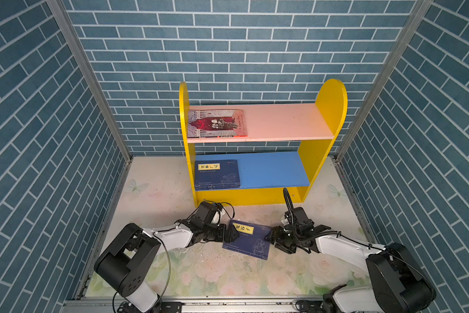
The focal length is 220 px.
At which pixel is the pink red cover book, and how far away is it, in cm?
(218, 123), 76.7 cm
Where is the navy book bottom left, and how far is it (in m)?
(218, 174), 0.947 m
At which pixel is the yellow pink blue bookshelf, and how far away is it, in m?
(317, 121), 0.790 m
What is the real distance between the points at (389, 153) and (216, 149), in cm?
80.9
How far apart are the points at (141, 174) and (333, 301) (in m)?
1.010
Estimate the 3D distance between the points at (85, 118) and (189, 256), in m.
0.715
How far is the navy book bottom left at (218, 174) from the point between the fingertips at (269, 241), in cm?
35.3
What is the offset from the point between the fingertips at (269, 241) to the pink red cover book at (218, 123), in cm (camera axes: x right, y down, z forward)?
-20.7, -45.3, -13.8
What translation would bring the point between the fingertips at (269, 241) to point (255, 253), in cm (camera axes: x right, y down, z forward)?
-6.1, 4.3, -1.8
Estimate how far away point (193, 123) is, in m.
0.756
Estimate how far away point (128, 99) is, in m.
1.028
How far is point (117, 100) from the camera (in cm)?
101.6
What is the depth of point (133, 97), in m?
1.017
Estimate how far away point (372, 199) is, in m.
1.007
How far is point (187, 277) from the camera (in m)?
0.839
